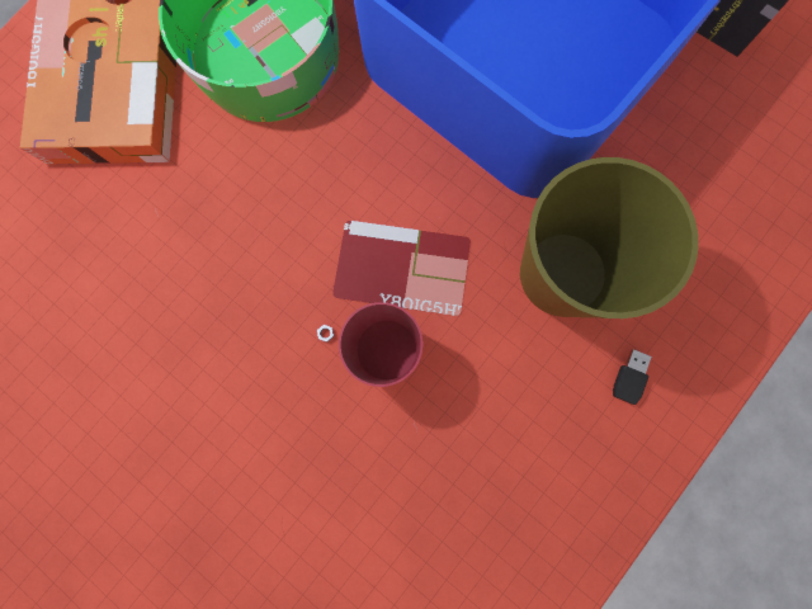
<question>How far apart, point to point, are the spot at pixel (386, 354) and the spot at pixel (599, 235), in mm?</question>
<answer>155</answer>
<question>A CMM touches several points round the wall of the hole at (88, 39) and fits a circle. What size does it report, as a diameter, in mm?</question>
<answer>34</answer>
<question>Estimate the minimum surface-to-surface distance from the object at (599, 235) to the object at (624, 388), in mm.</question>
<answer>35</answer>
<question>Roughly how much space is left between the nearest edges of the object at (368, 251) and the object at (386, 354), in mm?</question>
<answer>10</answer>
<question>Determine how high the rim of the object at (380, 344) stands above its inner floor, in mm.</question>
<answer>52</answer>
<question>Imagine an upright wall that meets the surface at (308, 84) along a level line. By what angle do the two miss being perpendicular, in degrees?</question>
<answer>87</answer>
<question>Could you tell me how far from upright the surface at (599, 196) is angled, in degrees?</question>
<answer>8</answer>
